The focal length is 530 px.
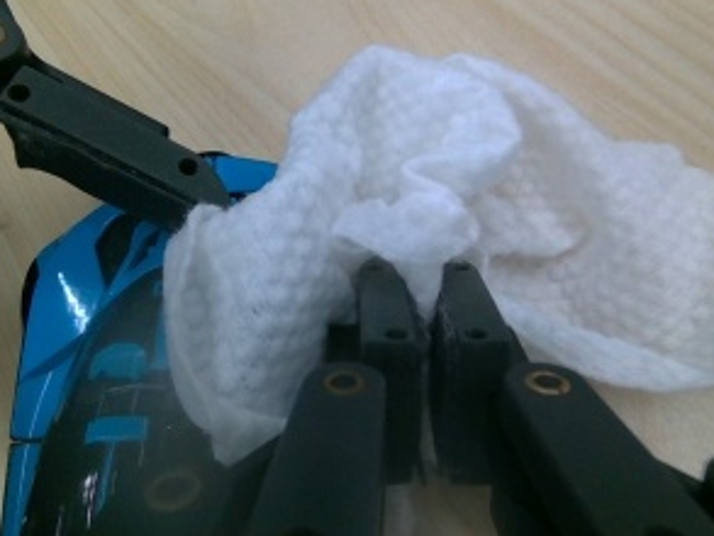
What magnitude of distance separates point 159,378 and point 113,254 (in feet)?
0.112

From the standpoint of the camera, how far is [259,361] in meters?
0.073

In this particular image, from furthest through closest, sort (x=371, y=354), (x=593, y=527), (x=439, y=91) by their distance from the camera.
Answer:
(x=439, y=91) > (x=371, y=354) > (x=593, y=527)

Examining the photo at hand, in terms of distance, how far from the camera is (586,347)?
0.089 meters

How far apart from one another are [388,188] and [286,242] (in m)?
0.022

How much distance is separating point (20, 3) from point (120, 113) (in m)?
0.145

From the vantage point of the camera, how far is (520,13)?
13.4 cm

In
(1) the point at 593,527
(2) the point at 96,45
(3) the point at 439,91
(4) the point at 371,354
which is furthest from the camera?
(2) the point at 96,45

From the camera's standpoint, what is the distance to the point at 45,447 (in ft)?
0.306

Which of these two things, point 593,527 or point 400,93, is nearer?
point 593,527

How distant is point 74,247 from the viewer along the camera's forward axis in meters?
0.114

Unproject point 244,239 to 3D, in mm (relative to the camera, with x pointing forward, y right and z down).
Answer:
(75, -16, -4)

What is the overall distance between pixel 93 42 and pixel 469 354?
0.163 m

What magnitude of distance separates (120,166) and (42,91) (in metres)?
0.017

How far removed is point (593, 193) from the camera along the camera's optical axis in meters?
0.091

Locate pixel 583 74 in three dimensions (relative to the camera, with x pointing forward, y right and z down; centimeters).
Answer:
(12.4, 5.4, -4.6)

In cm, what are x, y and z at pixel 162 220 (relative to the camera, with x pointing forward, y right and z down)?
(8.5, -3.1, -0.8)

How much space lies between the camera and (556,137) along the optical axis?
3.61 inches

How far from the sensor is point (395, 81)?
9.2 centimetres

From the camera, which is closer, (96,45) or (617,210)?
(617,210)

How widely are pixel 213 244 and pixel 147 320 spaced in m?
0.036

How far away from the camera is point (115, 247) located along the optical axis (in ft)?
0.376

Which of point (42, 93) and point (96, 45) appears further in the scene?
point (96, 45)
